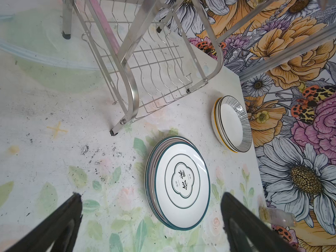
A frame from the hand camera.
Depth reading at the small jar at (277, 218)?
approximately 56.9 cm
Depth reading at point (34, 199)?
approximately 20.2 cm
Depth reading at point (244, 112)?
approximately 62.1 cm
Depth reading at point (287, 155)?
approximately 69.3 cm
Depth reading at point (74, 159)?
approximately 24.7 cm
